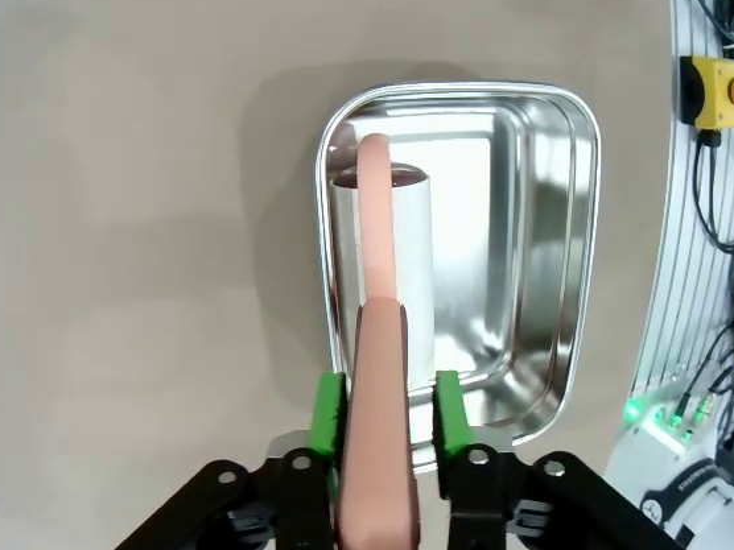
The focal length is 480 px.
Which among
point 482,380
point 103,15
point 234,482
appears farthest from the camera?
point 482,380

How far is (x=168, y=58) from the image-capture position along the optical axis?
0.186 m

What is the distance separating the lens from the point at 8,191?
0.603 ft

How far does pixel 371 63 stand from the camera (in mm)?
210

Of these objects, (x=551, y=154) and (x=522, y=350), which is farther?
(x=522, y=350)

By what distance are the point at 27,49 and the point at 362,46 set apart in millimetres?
161

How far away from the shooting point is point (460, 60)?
21.9 centimetres

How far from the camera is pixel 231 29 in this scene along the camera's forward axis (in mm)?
189

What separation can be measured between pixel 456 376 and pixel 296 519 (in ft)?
0.220

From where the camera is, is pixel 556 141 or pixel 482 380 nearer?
pixel 556 141

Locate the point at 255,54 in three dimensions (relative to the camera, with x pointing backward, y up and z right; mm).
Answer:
(-196, 99, -51)

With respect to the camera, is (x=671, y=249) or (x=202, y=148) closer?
(x=202, y=148)

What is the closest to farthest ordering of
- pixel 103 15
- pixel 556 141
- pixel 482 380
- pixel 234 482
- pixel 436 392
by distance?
pixel 234 482, pixel 436 392, pixel 103 15, pixel 556 141, pixel 482 380

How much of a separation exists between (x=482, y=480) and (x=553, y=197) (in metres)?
0.172

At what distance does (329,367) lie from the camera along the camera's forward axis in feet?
0.859

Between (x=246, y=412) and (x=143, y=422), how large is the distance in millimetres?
61

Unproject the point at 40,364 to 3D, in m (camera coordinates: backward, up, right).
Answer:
(-0.217, -0.049, -0.179)

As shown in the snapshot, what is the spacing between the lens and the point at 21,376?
21.6cm

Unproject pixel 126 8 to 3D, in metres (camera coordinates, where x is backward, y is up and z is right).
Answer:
(-0.172, 0.118, -0.109)

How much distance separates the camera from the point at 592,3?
0.223 metres

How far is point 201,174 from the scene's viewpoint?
209 millimetres

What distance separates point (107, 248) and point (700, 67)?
0.550 meters

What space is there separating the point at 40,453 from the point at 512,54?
14.09 inches
